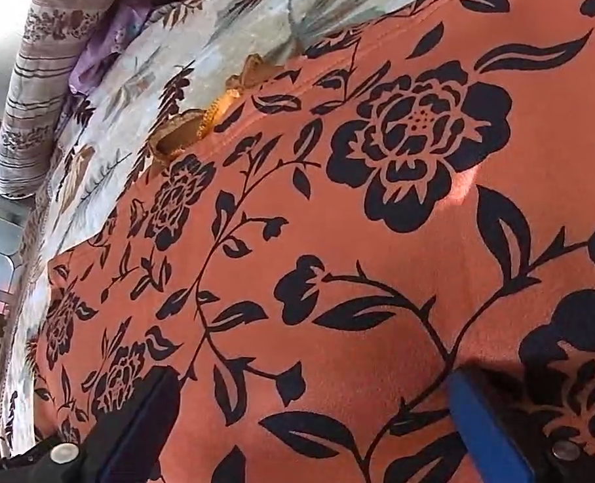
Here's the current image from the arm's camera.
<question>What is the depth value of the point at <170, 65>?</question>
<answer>I'd say 48.4 centimeters.</answer>
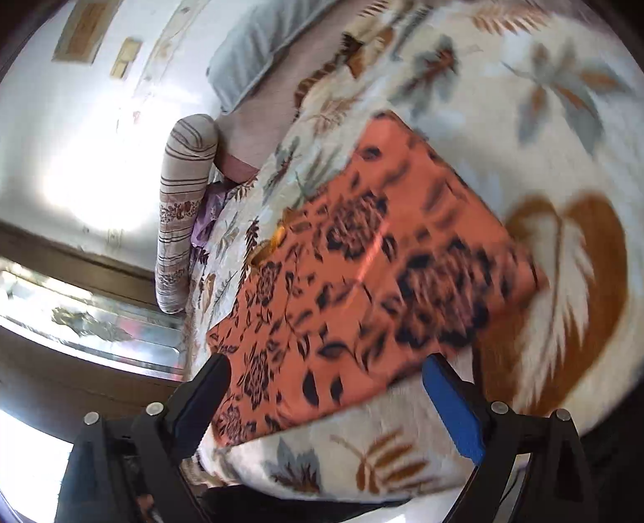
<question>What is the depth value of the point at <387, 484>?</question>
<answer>I'd say 14.3 centimeters.</answer>
